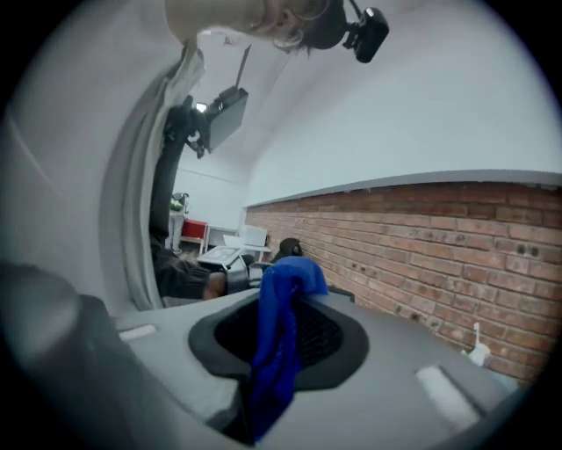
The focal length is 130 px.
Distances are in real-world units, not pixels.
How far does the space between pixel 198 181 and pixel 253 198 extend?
192.5cm

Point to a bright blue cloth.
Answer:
[279, 351]

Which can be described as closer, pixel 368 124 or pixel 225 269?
pixel 225 269

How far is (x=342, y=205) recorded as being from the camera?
0.895m

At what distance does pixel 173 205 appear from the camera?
237.6 cm

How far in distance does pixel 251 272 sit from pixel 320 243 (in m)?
0.883

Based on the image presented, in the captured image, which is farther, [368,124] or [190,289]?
[368,124]

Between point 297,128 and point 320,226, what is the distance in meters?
1.258

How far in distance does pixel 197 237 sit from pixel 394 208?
12.374ft

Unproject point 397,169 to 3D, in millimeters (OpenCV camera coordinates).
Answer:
(511, -243, 455)

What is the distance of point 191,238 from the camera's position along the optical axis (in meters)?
3.001

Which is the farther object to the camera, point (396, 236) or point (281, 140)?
point (281, 140)

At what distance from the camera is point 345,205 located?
868 millimetres

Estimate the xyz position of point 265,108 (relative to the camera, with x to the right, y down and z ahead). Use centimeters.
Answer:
(-28.1, -202.0, 189.0)

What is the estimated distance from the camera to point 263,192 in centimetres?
214.1

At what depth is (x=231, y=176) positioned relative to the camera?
141.18 inches

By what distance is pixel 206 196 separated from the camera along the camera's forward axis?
339.6cm

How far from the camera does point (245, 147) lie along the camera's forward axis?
3.401 m
